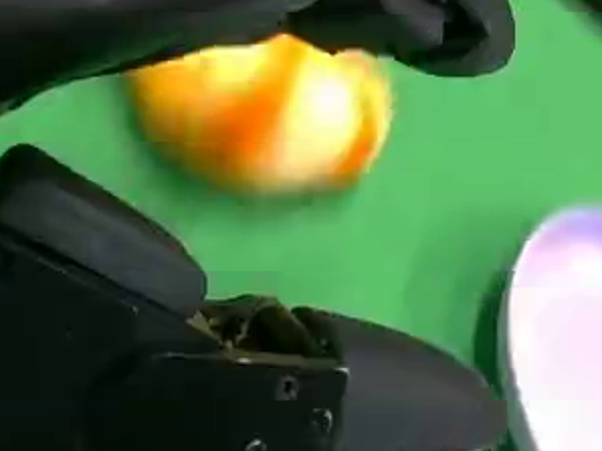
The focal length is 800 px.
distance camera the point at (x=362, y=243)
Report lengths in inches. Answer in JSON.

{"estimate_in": 12.2}

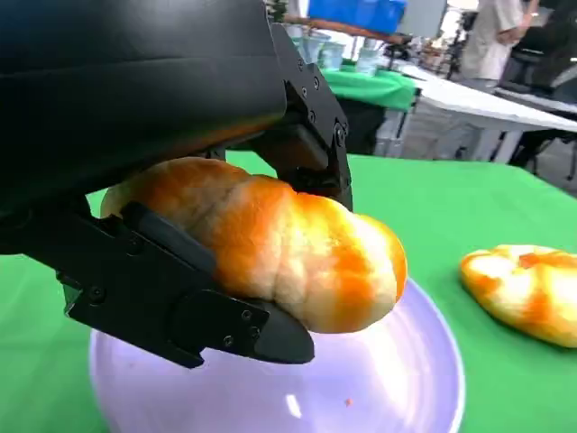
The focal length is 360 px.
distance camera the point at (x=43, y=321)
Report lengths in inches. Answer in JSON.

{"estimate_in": 8.0}

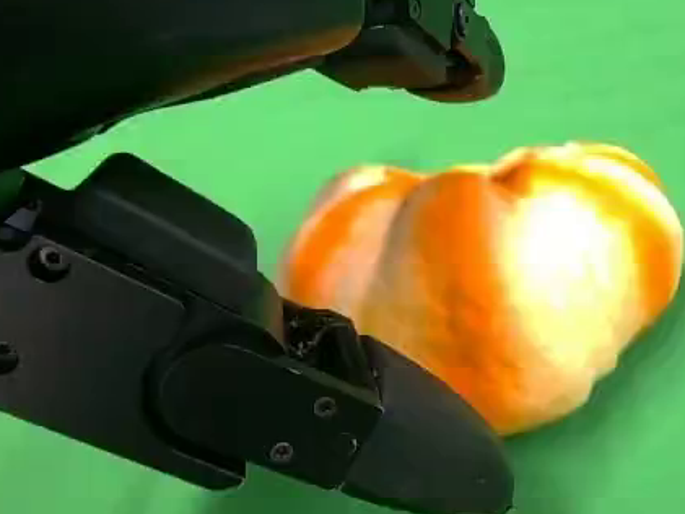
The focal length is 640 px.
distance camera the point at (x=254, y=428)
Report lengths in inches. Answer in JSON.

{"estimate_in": 3.5}

